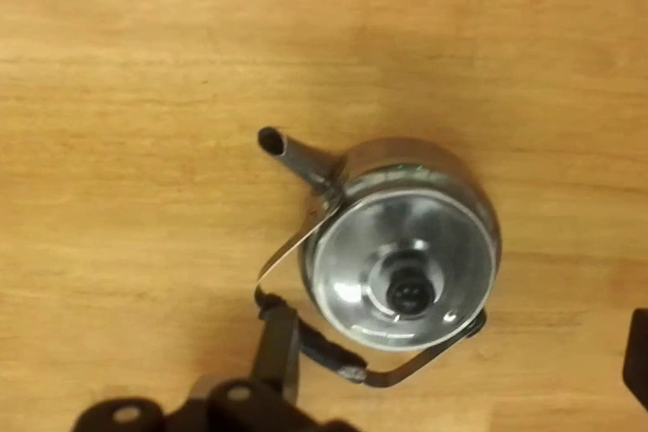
How wide is the black knob seen at (412,294), so I know how far to open the claw?

0.9 inches

Next: the black knob seen at (412,294) or the black-gripped bail handle seen at (323,350), which is closer to the camera?

the black knob

Can you tell how far the kettle seen at (397,237) is from the camera?

12.2 inches

